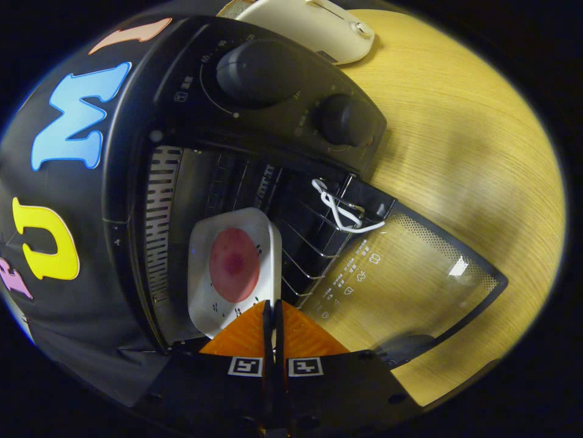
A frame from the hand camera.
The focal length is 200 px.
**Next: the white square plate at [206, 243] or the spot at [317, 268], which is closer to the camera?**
The spot at [317, 268].

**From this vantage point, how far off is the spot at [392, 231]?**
0.154 m.

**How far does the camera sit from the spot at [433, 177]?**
0.129 m.

